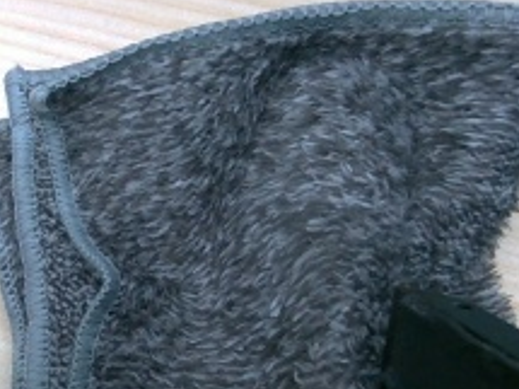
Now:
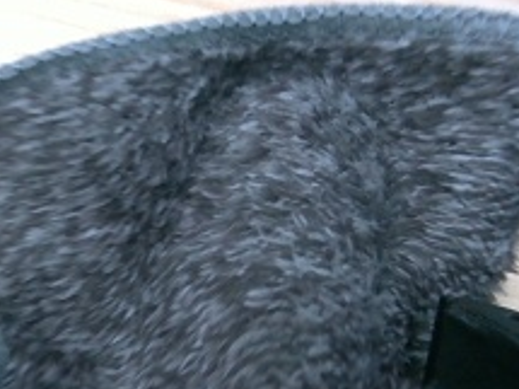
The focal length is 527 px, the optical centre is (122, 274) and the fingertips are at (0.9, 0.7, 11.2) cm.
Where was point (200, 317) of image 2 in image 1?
[268, 245]
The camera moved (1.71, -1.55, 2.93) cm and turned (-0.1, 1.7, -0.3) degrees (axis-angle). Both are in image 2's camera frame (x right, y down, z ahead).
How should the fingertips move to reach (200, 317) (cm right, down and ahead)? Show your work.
Match in image 1: (268, 245)
Lens distortion: small
Without the rotation = (268, 245) rotated by (0.1, -1.7, 0.3) degrees = (251, 245)
Shift in y = 245 - 317 = -72 px
Pixels from centre = 245 - 274 = -29 px
Depth = (focal length * move down - pixels from centre * move ahead) / shift = (527 * (-1.55) - (-29) * 2.93) / (-72) = (-816.85 - (-84.97)) / (-72) = -731.88 / (-72) = 10.2 cm
Right of the camera = (x - centre x) * depth / focal length = (200 - 122) * 10.2 / 527 = 1.5 cm
Down from the camera = (y - centre y) * depth / focal length = (317 - 274) * 10.2 / 527 = 0.8 cm
Offset = (right, down, depth) - fingertips = (1.5, 0.8, 10.2) - (0.9, 0.7, 11.2) = (0.6, 0.1, -1.0) cm
Would the fingertips close on that exact spot? yes
